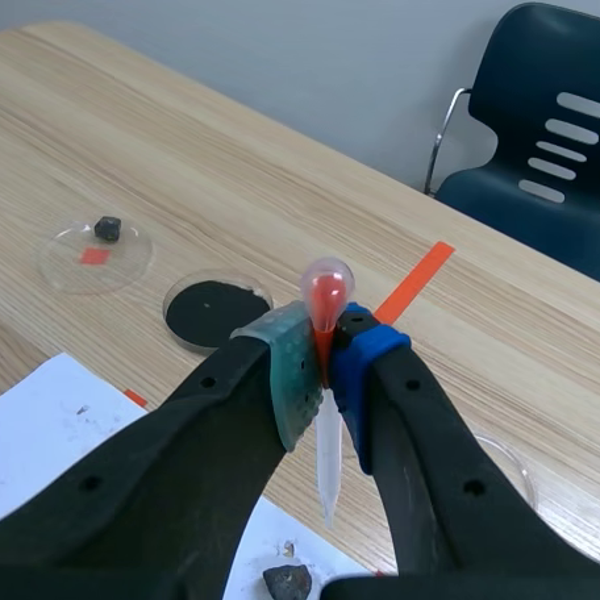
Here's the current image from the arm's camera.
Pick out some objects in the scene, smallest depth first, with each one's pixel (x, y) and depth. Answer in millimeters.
petri dish: [508, 461], 394 mm
petri dish: [201, 311], 433 mm
petri dish: [74, 259], 446 mm
black rock: [107, 229], 456 mm
red tape strip: [419, 278], 507 mm

